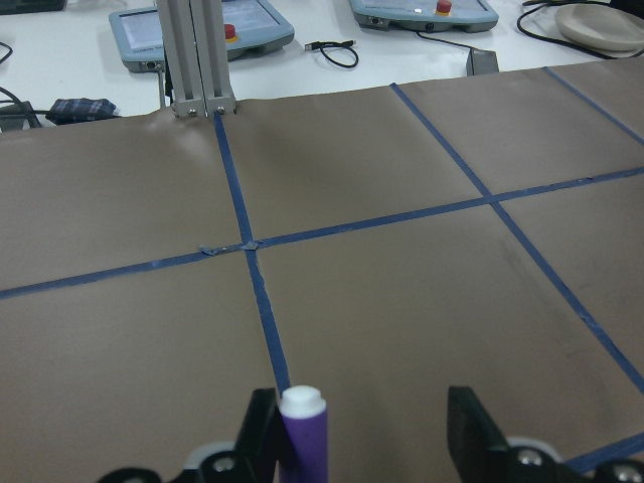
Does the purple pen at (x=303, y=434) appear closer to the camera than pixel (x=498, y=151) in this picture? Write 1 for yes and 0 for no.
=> 1
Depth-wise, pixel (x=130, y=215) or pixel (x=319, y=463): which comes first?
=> pixel (x=319, y=463)
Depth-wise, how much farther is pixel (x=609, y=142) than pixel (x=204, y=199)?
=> 3.8 in
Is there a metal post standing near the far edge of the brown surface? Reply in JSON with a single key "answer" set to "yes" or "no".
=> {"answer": "yes"}
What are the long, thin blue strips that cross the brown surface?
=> They are strips of blue tape.
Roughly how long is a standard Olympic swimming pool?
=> 50 metres
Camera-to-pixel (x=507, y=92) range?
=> 24.3 in
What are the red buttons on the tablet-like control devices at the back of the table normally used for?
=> They are normally used to stop a machine quickly in an emergency.
